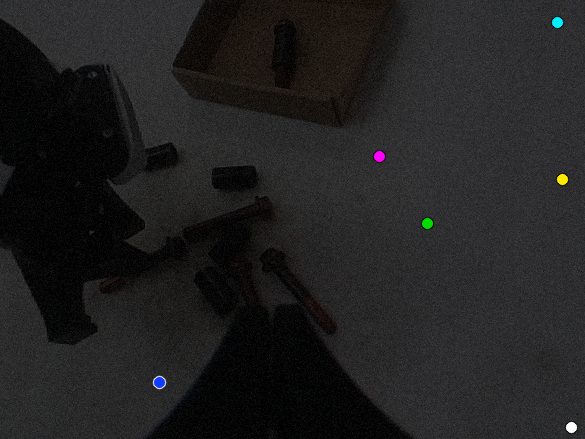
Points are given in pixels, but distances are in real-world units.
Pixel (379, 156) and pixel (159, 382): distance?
approx. 23.4 cm
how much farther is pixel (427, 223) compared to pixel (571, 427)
approx. 7.2 cm
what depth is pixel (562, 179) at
approx. 40.8 cm
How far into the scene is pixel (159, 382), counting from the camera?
approx. 41.3 cm
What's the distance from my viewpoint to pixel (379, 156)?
approx. 44.9 cm
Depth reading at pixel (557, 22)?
approx. 46.1 cm
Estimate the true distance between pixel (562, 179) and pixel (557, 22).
approx. 14.1 cm
